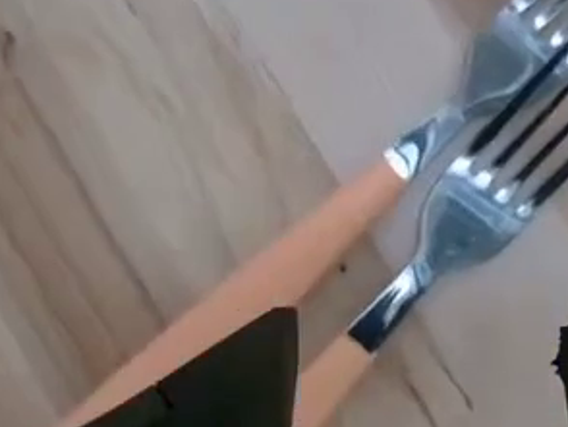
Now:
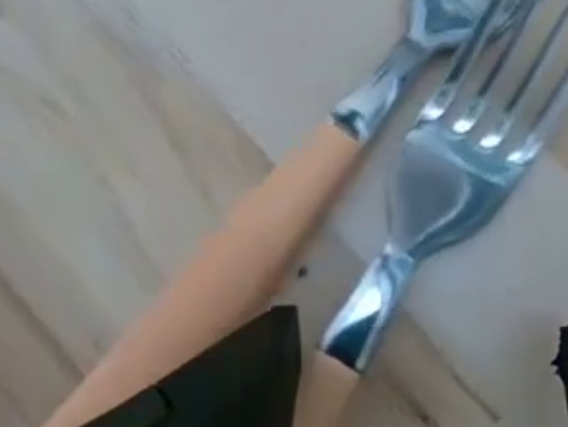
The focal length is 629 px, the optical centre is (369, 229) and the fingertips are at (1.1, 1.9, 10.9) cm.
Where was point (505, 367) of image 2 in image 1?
[485, 369]
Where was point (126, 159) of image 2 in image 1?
[219, 157]
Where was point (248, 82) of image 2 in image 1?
[326, 110]
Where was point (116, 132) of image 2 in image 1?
[214, 133]
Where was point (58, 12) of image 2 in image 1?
[179, 20]
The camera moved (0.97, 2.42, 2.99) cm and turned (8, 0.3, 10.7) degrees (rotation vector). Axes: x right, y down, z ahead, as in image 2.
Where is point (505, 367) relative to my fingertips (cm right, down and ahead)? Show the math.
Match in image 1: (485, 369)
Lens distortion: small
With the camera's turn undone = (485, 369) rotated by (-8, -0.3, -10.7) degrees = (519, 439)
Shift in y = 439 - 367 = 72 px
Pixels from centre = 439 - 229 = 210 px
Depth = (focal length × move down - pixels from centre × move ahead) / shift = (629 × 2.42 - 210 × 2.99) / 72 = (1522.18 - 627.9) / 72 = 894.28 / 72 = 12.4 cm
Right of the camera = (x - centre x) × depth / focal length = (505 - 369) × 12.4 / 629 = 2.7 cm
Down from the camera = (y - centre y) × depth / focal length = (367 - 229) × 12.4 / 629 = 2.7 cm
Offset = (right, down, depth) - fingertips = (2.7, 2.7, 12.4) - (1.1, 1.9, 10.9) = (1.6, 0.8, 1.5) cm
Between the fingers? maybe
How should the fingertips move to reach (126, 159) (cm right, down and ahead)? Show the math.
Match in image 1: (219, 157)
Lens distortion: small
With the camera's turn undone = (219, 157) rotated by (-8, -0.3, -10.7) degrees = (213, 274)
Shift in y = 274 - 159 = 115 px
Pixels from centre = 274 - 229 = 45 px
Depth = (focal length × move down - pixels from centre × move ahead) / shift = (629 × 2.42 - 45 × 2.99) / 115 = (1522.18 - 134.55) / 115 = 1387.63 / 115 = 12.1 cm
Right of the camera = (x - centre x) × depth / focal length = (126 - 369) × 12.1 / 629 = -4.7 cm
Down from the camera = (y - centre y) × depth / focal length = (159 - 229) × 12.1 / 629 = -1.3 cm
Offset = (right, down, depth) - fingertips = (-4.7, -1.3, 12.1) - (1.1, 1.9, 10.9) = (-5.8, -3.2, 1.2) cm
Between the fingers? no
